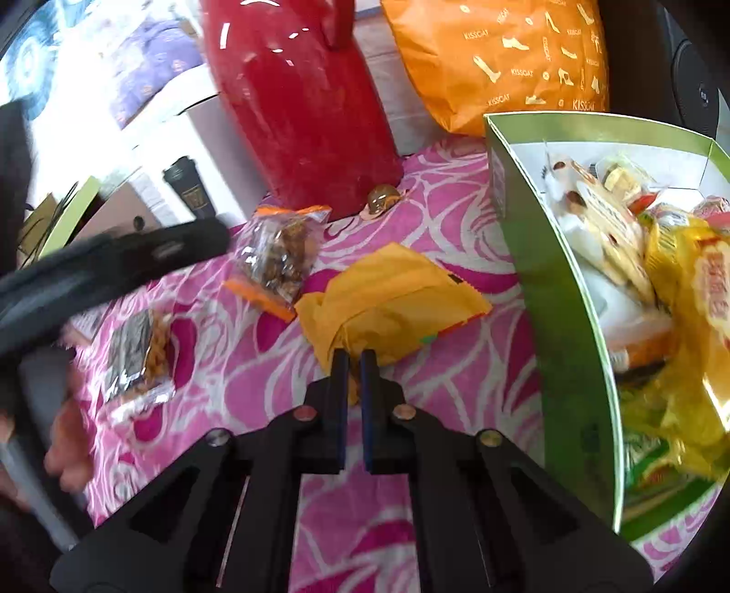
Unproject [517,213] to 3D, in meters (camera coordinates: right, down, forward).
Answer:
(0.081, -0.037, 0.118)

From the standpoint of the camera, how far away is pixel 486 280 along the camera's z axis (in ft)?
0.49

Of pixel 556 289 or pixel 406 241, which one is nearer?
pixel 556 289

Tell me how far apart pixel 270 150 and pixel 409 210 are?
12.6 cm

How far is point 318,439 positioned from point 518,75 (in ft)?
0.89

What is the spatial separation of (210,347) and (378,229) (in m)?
0.15

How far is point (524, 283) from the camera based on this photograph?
0.421ft

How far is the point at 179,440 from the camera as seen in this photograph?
14.4 cm

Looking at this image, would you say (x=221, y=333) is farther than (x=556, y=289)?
Yes

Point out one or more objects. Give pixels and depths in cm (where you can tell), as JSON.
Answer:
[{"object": "green box", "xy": [565, 292], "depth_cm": 7.3}, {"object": "yellow packet", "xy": [388, 301], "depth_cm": 12.3}, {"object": "foil-and-clear packet", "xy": [137, 360]}]

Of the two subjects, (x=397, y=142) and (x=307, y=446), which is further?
(x=397, y=142)

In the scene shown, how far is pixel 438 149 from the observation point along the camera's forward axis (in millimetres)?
253

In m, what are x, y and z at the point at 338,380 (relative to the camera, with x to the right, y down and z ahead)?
(-0.005, 0.033, 0.096)

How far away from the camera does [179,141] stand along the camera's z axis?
21.6 cm

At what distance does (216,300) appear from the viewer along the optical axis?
213 mm

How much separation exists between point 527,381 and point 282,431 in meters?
0.11

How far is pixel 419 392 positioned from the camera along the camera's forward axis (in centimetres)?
12.6

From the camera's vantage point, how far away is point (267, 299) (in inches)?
7.05
